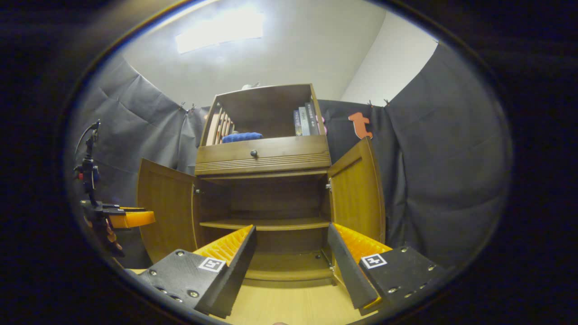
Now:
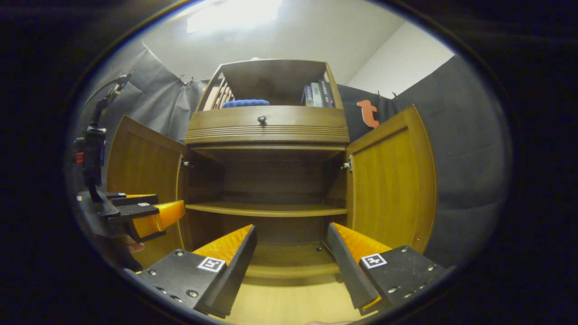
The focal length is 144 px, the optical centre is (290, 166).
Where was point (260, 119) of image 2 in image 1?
[252, 153]
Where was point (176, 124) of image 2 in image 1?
[184, 152]
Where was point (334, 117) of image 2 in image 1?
[317, 144]
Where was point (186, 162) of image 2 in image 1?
[197, 190]
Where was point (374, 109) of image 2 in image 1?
[366, 120]
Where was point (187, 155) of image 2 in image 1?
[197, 184]
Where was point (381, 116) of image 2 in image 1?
[373, 127]
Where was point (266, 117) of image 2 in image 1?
[257, 150]
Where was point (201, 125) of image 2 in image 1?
[206, 159]
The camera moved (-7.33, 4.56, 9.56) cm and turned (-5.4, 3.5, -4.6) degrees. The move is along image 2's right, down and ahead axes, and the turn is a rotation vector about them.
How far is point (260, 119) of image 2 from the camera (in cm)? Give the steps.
Match in image 1: (252, 153)
Lens distortion: too large to triangulate
Estimated depth ≈ 40.2 cm
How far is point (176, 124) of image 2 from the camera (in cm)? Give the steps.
Match in image 1: (184, 152)
Lens distortion: too large to triangulate
Estimated depth ≈ 66.9 cm
